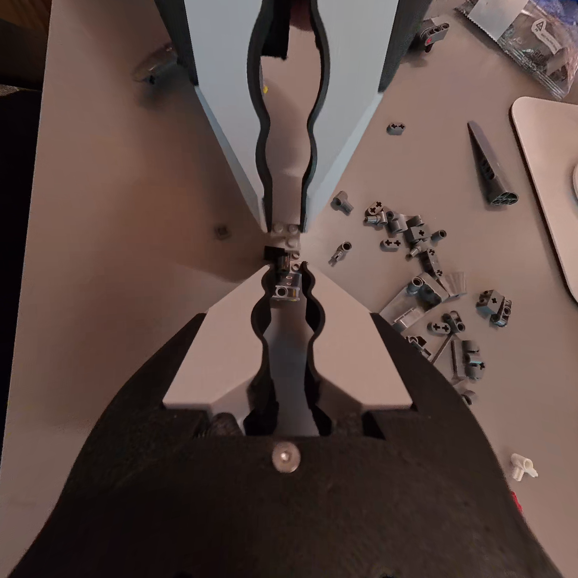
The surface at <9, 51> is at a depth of 12 in.
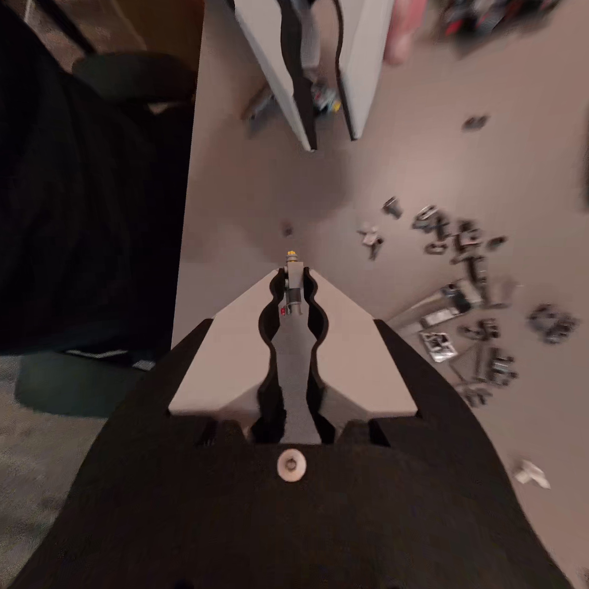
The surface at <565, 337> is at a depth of 7 in.
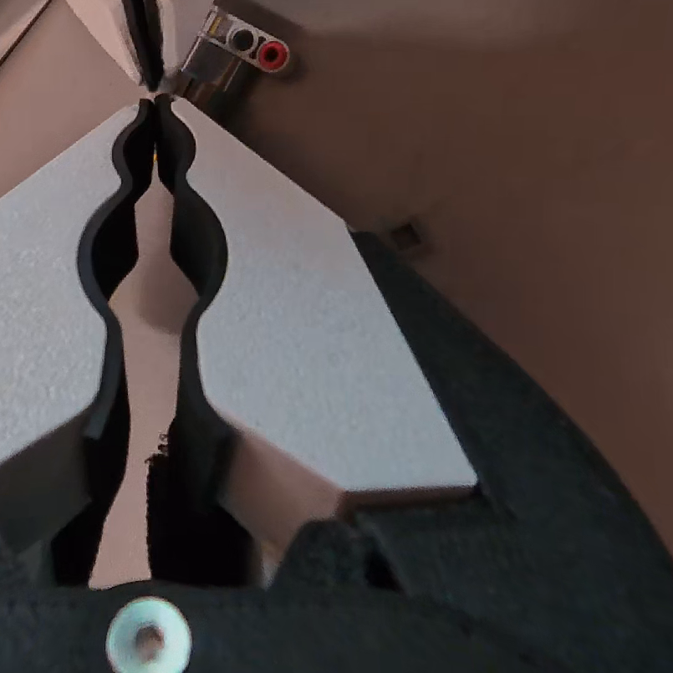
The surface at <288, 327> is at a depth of 3 in.
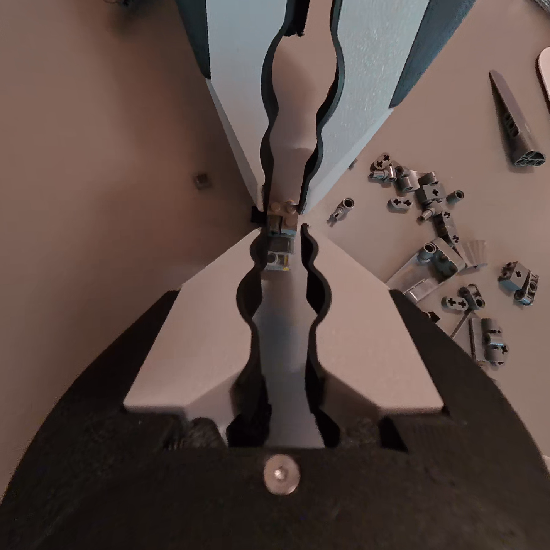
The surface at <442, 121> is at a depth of 9 in.
